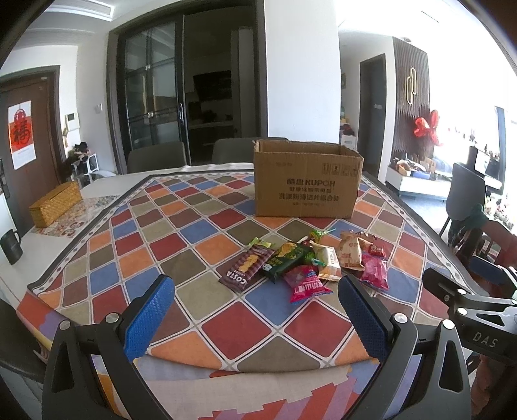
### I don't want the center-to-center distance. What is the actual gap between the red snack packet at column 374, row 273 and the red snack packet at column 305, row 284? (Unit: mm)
63mm

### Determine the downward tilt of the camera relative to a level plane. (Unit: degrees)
28°

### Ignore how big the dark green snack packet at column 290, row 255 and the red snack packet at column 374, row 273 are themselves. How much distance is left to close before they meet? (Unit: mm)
91mm

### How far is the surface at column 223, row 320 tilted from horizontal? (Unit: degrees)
0°

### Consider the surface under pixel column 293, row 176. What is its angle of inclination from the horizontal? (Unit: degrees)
87°

